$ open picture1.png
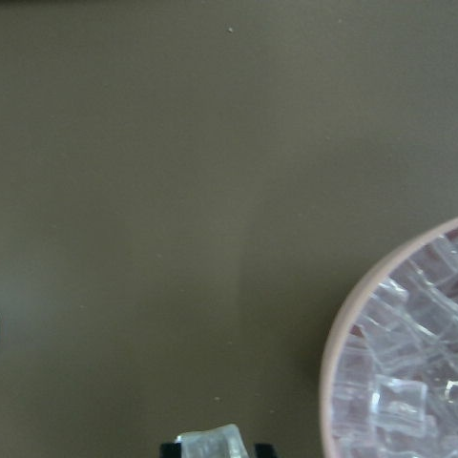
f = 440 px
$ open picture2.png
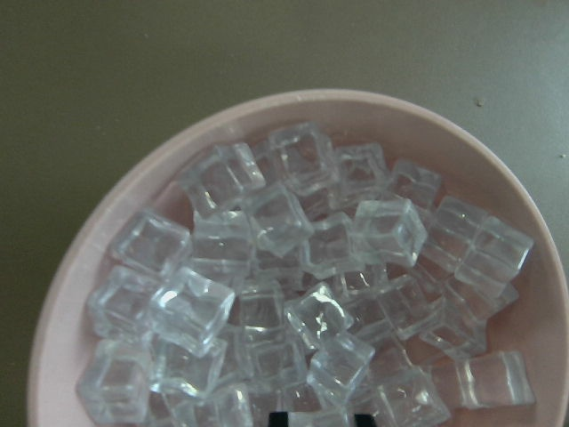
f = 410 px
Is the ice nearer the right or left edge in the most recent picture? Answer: left
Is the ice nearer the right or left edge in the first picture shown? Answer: right
